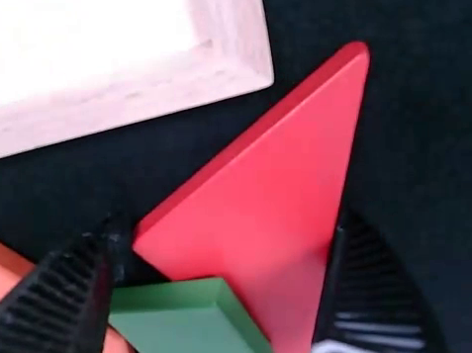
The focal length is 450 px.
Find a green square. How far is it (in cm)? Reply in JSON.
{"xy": [192, 325], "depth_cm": 11.6}
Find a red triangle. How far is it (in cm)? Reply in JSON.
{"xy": [275, 200], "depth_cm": 10.9}
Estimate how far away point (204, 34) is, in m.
0.096
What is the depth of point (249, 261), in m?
0.117
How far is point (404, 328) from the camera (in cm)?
8.2
